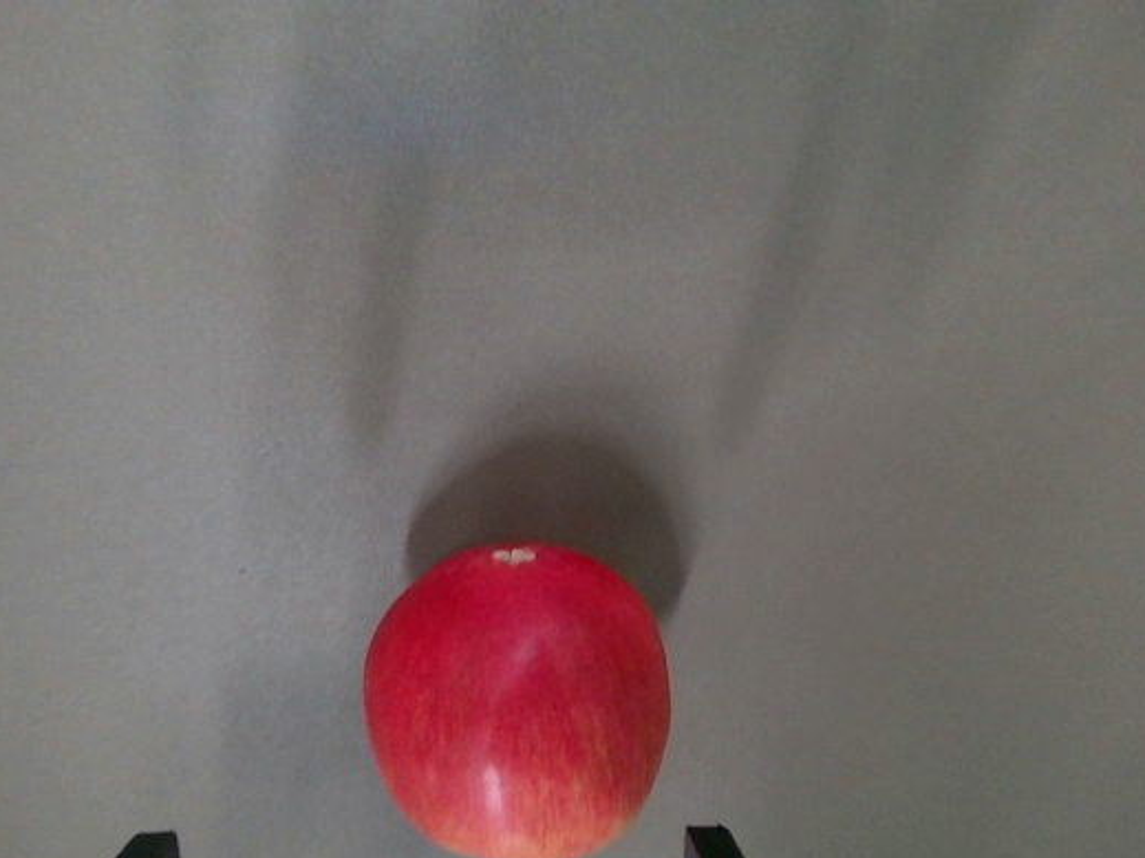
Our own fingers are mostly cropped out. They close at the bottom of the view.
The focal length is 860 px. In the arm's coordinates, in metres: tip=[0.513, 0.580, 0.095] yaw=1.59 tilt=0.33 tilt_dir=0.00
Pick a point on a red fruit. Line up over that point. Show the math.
Red fruit: at (517, 662)
Going straight down, the gripper lands at: (439, 769)
Error right in the picture ≈ 0.016 m
Error up in the picture ≈ 0.022 m
Picture right, in the arm's axes = (cos(yaw), sin(yaw)) = (cos(1.59), sin(1.59)) = (-0.019, 1.000)
Picture up, in the arm's axes = (-sin(yaw), cos(yaw)) = (-1.000, -0.019)
Move = error right × picture right + error up × picture up = 0.016 × (-0.019, 1.000) + 0.022 × (-1.000, -0.019) = (-0.022, 0.016) m
Goal = tip + move = (0.513, 0.580) + (-0.022, 0.016) = (0.491, 0.596) m
Distance to move = √((-0.022)² + 0.016²) = 0.027 m
Lined up before the move (within 0.02 m)? 0.027 ≥ 0.02, so no
